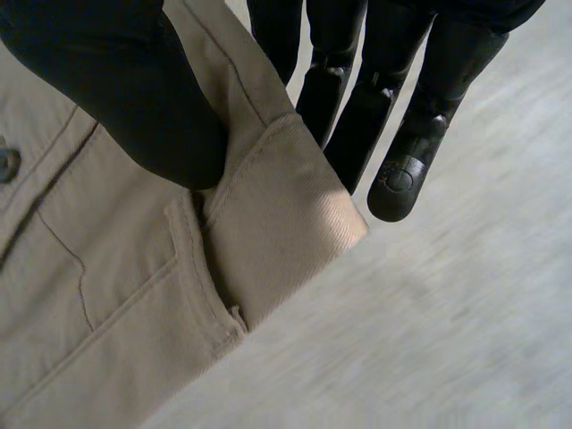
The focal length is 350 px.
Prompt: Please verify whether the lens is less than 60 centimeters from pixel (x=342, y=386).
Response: yes

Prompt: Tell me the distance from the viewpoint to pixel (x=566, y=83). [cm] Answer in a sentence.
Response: Measured from the camera, pixel (x=566, y=83) is 41.2 centimeters away.

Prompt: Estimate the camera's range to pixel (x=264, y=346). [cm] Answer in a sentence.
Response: The distance from the camera to pixel (x=264, y=346) is 40.8 centimeters.

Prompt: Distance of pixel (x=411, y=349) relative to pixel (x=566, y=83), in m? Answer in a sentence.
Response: Measured point to point, pixel (x=566, y=83) and pixel (x=411, y=349) are 0.362 meters apart.

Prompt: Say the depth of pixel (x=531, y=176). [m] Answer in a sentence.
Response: The estimated depth of pixel (x=531, y=176) from the camera is 0.407 meters.

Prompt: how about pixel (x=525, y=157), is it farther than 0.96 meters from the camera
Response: no

